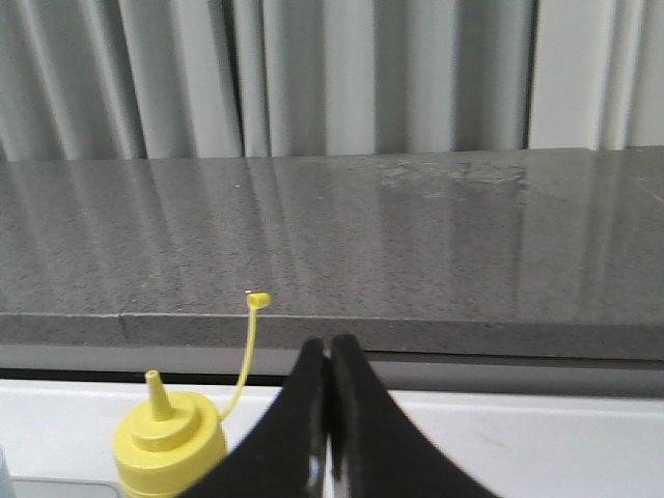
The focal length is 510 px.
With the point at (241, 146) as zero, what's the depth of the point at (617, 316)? -625 millimeters.
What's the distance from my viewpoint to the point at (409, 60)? 1040 millimeters.
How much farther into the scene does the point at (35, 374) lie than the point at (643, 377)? 92 millimeters.
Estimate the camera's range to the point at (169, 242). 713 millimeters.
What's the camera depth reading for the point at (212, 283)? 598 millimeters.
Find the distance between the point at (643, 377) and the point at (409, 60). 737 millimeters.
